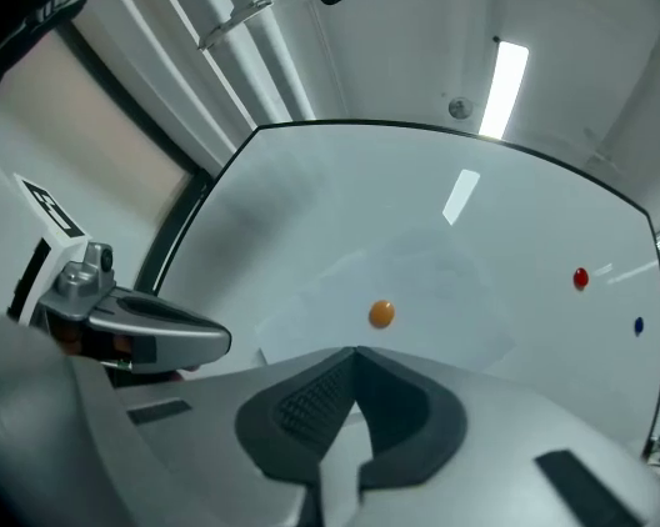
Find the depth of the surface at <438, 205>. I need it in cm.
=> The surface at <438, 205> sits about 25.2cm away.
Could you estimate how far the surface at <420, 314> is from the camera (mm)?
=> Depth: 210mm.
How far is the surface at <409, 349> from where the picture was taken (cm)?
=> 20.0cm.
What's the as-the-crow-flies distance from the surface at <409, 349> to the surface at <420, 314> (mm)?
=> Best guess: 44mm.
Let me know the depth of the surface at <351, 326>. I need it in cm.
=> Roughly 23.0cm from the viewpoint.
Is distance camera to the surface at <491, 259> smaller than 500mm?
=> yes
